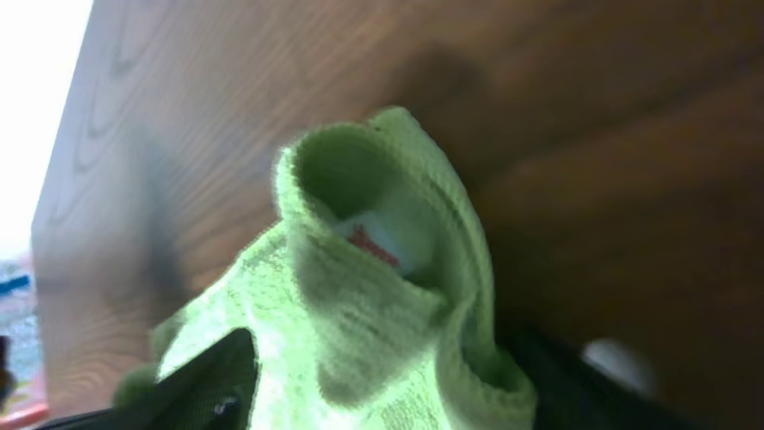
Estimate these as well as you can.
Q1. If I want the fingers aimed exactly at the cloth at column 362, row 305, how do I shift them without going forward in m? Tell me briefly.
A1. You'd go 0.003m to the left and 0.016m up.

